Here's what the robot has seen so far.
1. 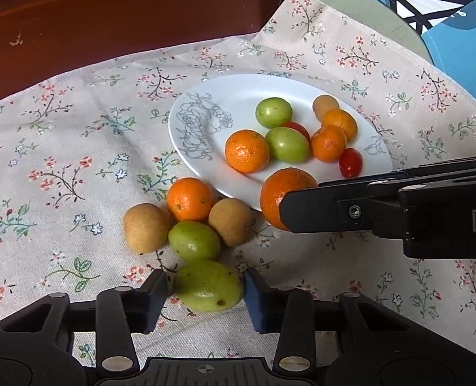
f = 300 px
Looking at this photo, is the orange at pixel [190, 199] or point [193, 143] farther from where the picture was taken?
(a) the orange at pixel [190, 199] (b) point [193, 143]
b
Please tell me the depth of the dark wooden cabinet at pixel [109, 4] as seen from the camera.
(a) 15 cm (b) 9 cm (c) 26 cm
c
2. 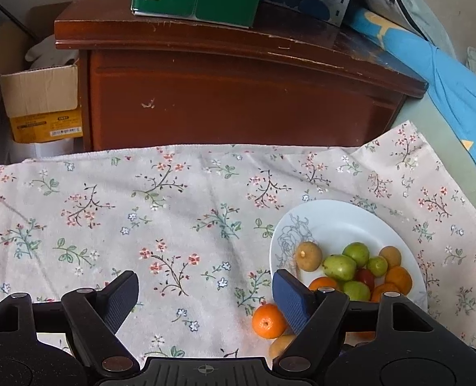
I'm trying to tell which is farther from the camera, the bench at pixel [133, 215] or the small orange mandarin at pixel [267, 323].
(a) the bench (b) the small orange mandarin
a
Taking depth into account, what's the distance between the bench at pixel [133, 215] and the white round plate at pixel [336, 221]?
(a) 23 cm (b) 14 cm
a
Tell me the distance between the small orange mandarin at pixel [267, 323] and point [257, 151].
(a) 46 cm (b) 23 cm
b
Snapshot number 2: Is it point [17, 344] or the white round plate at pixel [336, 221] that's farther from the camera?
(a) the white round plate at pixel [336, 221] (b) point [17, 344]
a
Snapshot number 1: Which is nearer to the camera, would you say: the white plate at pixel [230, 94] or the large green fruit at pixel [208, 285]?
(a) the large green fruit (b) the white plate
a
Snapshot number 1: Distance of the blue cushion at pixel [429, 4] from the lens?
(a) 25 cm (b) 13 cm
a
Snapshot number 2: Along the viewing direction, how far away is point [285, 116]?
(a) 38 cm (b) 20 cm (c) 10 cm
a
